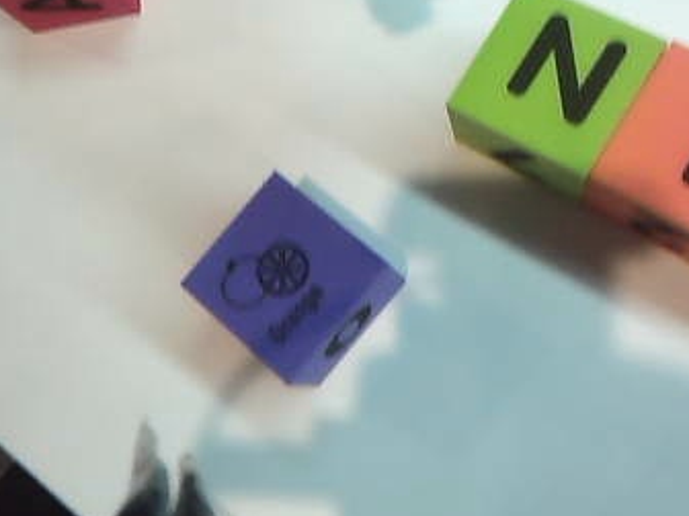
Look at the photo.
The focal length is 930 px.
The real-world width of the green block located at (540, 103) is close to 50 millimeters.
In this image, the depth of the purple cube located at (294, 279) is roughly 315 millimeters.
